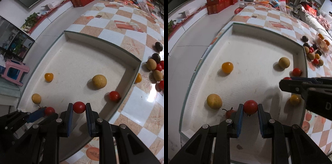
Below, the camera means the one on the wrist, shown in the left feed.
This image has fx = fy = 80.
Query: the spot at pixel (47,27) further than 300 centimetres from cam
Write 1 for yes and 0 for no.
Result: 0
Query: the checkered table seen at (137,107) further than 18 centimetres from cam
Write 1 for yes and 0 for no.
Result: 0
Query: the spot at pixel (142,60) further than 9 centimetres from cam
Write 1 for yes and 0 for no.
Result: 1
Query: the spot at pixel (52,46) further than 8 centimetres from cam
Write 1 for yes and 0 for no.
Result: 1
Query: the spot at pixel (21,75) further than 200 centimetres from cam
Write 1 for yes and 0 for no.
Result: 0
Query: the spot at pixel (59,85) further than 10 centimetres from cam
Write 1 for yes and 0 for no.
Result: 1
